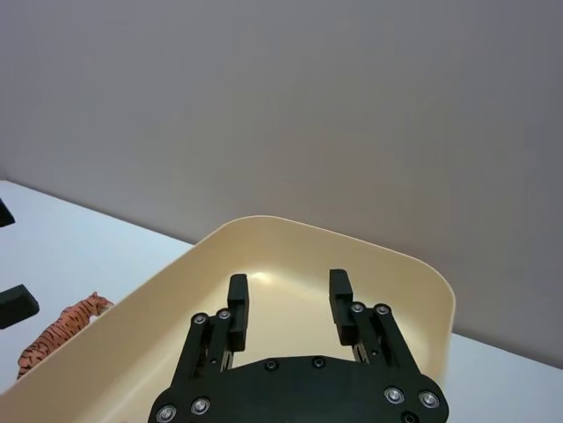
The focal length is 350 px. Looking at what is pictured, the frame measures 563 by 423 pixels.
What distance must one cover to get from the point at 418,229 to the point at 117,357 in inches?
11.35

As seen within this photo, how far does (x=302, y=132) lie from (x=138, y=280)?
273 millimetres

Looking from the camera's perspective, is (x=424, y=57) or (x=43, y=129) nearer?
(x=424, y=57)

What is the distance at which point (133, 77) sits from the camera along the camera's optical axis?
0.384m

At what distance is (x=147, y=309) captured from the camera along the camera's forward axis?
31.3 cm

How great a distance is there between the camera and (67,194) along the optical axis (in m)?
0.595

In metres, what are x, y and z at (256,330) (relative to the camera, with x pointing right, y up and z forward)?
(-0.024, -0.122, 0.354)

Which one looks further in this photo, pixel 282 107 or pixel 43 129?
pixel 43 129

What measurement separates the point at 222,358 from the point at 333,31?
243 millimetres

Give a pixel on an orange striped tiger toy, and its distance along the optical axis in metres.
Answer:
(62,331), 0.305 metres

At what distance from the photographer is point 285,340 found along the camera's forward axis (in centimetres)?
34.4

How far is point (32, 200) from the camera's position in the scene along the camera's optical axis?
1.909 ft

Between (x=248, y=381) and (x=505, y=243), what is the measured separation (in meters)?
0.267

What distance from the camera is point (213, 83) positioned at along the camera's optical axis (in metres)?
0.340

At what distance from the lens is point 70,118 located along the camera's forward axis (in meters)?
0.476

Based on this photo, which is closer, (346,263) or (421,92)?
(421,92)

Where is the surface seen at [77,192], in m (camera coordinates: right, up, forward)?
(-0.337, 0.032, 0.573)

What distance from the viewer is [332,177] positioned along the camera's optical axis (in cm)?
33.3
